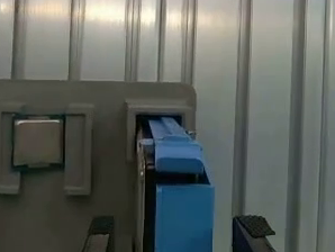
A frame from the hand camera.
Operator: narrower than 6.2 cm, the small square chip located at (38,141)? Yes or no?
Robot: Yes
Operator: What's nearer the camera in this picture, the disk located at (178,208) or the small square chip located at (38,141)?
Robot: The disk
